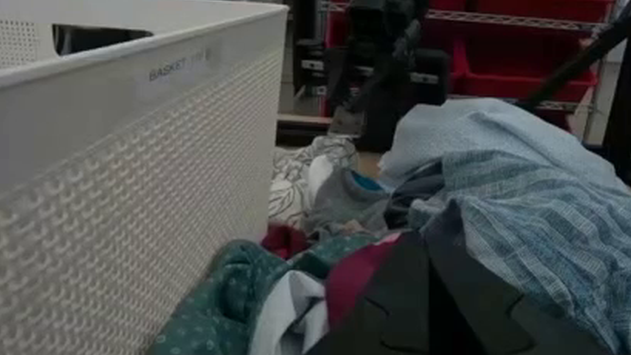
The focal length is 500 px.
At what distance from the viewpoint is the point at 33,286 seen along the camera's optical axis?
0.12 m

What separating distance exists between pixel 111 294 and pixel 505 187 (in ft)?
0.68

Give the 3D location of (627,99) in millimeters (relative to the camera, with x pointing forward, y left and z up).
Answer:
(703, -476, 119)

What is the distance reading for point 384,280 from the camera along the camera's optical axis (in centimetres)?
8.1

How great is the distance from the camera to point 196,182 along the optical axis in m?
0.22

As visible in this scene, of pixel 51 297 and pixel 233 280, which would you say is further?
pixel 233 280

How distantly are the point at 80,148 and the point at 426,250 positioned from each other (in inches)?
3.48

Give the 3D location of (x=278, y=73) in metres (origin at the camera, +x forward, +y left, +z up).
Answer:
(0.364, 0.025, 0.075)

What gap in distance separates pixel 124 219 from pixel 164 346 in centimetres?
5.3

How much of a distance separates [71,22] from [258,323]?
307mm

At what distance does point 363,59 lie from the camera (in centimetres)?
56.1

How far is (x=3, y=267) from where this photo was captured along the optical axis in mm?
112

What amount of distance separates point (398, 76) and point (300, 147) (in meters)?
0.28

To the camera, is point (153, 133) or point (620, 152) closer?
point (153, 133)

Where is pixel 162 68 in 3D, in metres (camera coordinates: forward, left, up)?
(0.167, 0.048, 0.035)

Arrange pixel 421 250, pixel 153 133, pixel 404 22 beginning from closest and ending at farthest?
1. pixel 421 250
2. pixel 153 133
3. pixel 404 22

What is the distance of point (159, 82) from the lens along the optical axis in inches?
6.57

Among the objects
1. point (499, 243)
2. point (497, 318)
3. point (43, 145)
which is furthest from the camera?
point (499, 243)

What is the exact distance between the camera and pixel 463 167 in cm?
31.4

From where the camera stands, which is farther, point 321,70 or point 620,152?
point 620,152

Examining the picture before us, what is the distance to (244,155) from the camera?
300mm

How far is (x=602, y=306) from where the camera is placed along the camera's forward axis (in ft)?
0.68

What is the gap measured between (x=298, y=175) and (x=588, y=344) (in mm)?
473
